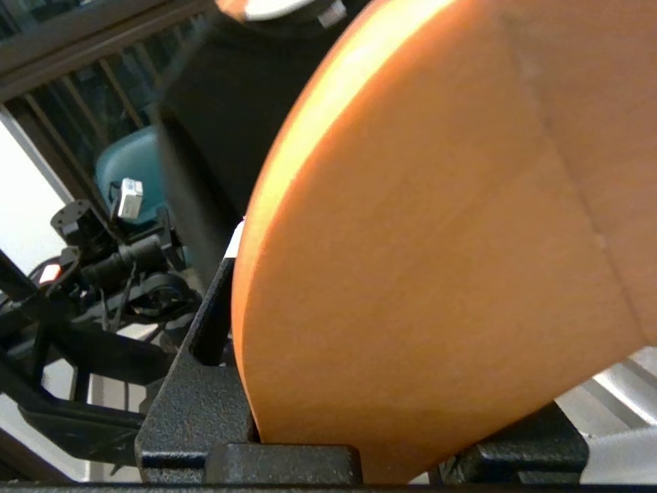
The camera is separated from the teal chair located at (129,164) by 53.3 inches.
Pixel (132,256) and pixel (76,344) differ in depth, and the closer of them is pixel (76,344).
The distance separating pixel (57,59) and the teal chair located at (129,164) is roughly 14.1 inches.
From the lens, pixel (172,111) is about 16.9 inches away.
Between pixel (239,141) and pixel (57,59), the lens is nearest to pixel (239,141).
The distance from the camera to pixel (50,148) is 50.9 inches.
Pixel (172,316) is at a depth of 24.8 inches.
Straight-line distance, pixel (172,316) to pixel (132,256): 4.2 inches.
